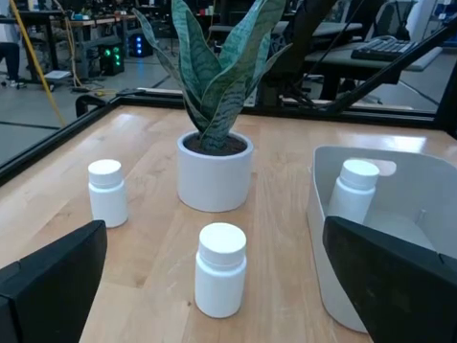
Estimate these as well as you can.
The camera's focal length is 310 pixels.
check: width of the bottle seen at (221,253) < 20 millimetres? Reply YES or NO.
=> NO
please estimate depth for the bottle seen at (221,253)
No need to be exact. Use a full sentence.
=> The range from the camera to the bottle seen at (221,253) is 226 millimetres.
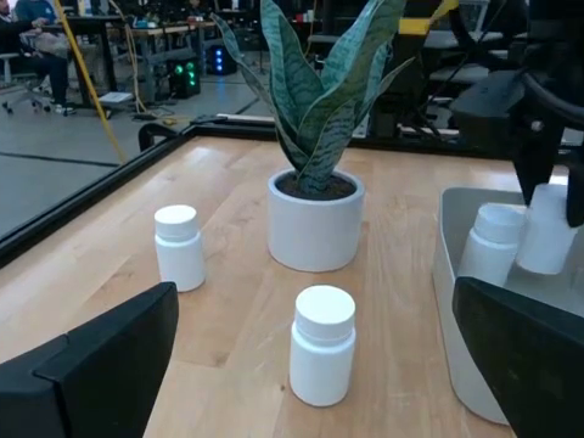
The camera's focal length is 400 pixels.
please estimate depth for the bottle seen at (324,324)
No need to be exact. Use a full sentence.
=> The range from the camera to the bottle seen at (324,324) is 226 millimetres.
